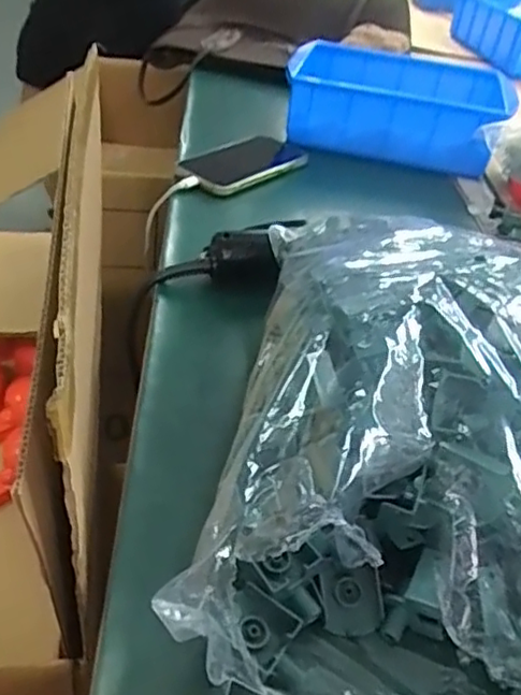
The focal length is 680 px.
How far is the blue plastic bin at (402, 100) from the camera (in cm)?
80.9
